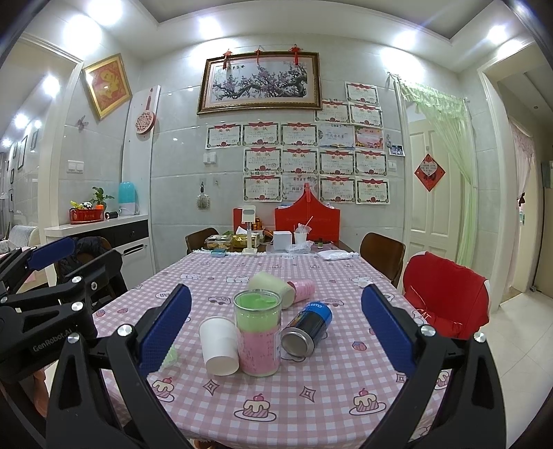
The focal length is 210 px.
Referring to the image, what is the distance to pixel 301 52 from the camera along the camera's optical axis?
1336 millimetres

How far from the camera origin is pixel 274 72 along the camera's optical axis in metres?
1.385

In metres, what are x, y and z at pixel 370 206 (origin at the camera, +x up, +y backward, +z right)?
(0.146, -1.484, 0.714)

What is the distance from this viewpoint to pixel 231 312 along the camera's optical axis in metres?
0.485

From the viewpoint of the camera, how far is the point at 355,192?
1.480m

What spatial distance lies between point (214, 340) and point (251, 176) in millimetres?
1339

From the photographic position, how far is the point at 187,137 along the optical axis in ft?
4.942

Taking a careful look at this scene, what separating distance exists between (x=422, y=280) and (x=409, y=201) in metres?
1.046

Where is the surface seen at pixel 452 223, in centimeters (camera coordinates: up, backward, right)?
(2.0, -168.0, 187.4)

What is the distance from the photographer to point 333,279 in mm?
693

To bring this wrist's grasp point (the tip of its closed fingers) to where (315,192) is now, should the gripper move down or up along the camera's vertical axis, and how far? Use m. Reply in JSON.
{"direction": "up", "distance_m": 0.275}

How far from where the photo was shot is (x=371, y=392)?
0.219 m

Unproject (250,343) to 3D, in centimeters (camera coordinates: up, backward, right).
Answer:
(-16.4, -26.4, -3.4)

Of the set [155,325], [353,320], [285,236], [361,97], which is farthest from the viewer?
[361,97]

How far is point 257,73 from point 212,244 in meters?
1.372

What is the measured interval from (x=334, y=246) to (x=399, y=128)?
1.150 m

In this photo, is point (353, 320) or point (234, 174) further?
point (234, 174)

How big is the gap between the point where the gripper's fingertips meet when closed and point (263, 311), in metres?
0.149

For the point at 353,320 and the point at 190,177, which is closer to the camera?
the point at 353,320

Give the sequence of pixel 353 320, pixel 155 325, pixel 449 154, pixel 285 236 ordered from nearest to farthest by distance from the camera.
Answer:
pixel 155 325, pixel 353 320, pixel 285 236, pixel 449 154

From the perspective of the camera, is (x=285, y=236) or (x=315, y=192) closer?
(x=285, y=236)

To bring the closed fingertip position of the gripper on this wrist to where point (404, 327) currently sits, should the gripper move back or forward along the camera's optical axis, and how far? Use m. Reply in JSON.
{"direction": "back", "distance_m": 0.059}

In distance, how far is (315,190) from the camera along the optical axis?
4.912 ft

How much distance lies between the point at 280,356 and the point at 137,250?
1575 millimetres

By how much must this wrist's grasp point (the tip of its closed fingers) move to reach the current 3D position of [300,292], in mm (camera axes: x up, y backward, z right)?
(-132, -394, 64)

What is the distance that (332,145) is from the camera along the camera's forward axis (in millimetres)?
1450

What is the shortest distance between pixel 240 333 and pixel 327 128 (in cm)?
152.1
